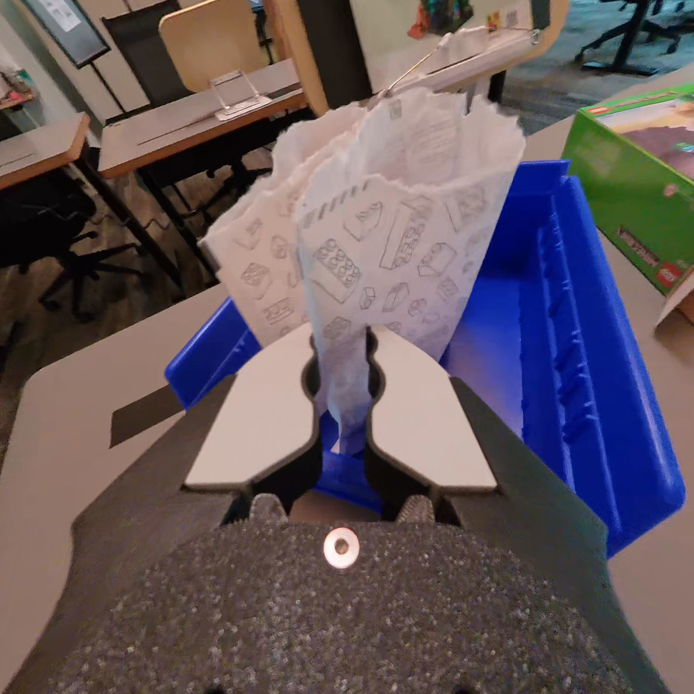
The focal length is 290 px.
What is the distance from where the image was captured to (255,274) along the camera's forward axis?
0.457 ft

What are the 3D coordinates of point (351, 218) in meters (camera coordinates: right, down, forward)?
(0.001, -0.043, 0.097)

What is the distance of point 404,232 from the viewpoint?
10.9cm

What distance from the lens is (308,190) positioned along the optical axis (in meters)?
0.09

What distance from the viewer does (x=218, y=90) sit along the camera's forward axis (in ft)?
4.02

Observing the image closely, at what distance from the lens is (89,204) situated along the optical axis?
1.40 m

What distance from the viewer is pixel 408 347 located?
0.354 feet

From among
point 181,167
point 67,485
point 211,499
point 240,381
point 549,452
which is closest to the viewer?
point 211,499

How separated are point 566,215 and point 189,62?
153.2 centimetres

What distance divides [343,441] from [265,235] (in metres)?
0.12

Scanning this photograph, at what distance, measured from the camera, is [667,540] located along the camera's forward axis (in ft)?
0.63

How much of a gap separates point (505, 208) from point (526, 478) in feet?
1.00

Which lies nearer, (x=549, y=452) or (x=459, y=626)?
(x=459, y=626)

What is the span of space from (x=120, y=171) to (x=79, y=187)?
1.137 feet

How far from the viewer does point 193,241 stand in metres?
1.71

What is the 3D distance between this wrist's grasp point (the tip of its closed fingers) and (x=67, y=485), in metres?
0.36

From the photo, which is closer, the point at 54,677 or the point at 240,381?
the point at 54,677

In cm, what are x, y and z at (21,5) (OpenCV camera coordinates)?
(-330.2, -346.4, 295.4)

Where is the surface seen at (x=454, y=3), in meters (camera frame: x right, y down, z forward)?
(0.111, -0.354, 0.300)

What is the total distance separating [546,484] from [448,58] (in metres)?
0.43

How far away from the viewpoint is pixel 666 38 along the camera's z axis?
2.52 meters

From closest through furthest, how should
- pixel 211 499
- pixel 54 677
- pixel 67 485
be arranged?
pixel 54 677 → pixel 211 499 → pixel 67 485

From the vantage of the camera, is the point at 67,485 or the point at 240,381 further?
the point at 67,485

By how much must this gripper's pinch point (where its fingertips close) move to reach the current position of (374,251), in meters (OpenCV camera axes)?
(0.011, -0.026, -0.036)

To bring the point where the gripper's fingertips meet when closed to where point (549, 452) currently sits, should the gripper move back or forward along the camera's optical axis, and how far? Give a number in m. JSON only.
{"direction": "forward", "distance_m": 0.023}

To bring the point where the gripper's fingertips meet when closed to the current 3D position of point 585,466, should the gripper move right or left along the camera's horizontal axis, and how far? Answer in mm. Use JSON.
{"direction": "right", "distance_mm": 109}

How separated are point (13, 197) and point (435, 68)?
1.55 m
